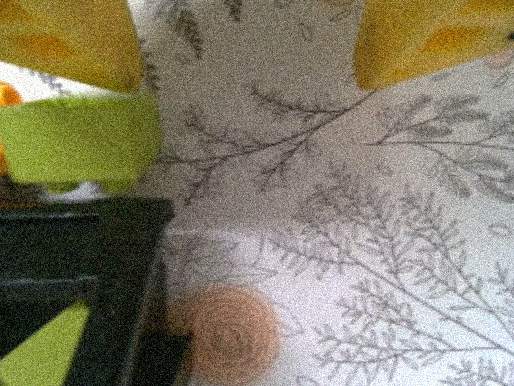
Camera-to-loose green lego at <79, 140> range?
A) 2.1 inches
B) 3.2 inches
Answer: B)
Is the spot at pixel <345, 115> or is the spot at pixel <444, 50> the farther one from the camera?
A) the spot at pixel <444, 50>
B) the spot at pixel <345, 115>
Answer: B)
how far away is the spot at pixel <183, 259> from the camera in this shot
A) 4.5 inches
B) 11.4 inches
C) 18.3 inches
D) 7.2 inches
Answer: A)
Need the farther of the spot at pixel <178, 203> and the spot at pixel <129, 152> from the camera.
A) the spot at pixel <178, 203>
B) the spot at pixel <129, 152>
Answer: A)
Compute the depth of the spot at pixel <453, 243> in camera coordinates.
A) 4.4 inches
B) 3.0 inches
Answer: A)
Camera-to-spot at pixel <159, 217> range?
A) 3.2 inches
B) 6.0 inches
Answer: A)
